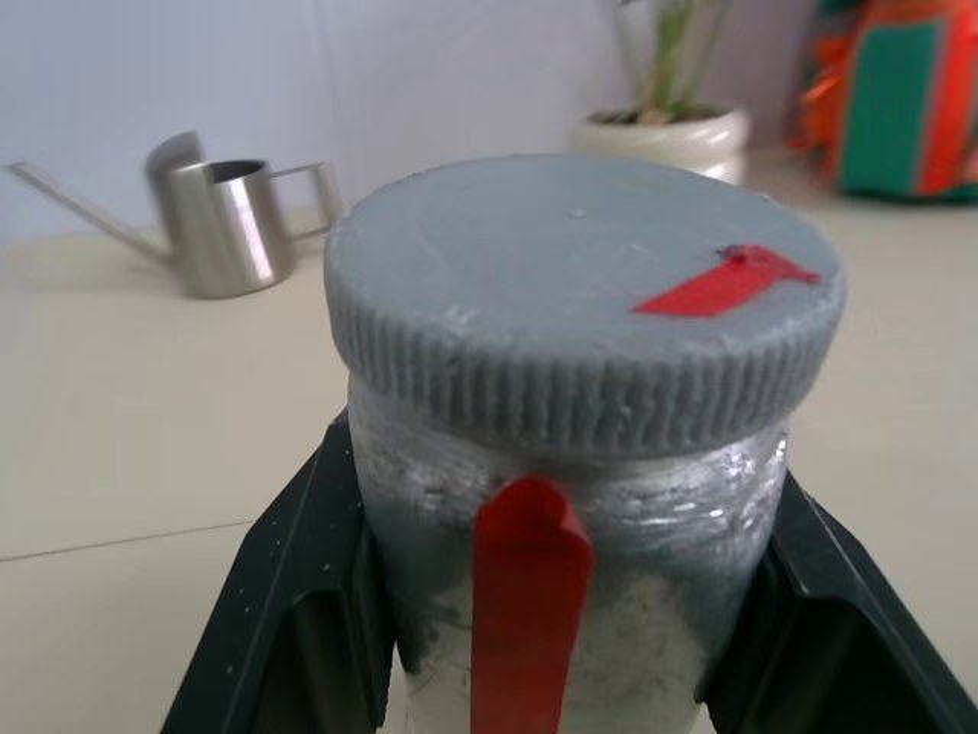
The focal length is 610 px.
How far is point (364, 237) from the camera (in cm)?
6.0
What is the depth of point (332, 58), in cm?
56.8
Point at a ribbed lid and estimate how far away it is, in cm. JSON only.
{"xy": [552, 260], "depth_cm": 5.7}
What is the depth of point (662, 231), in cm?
6.2
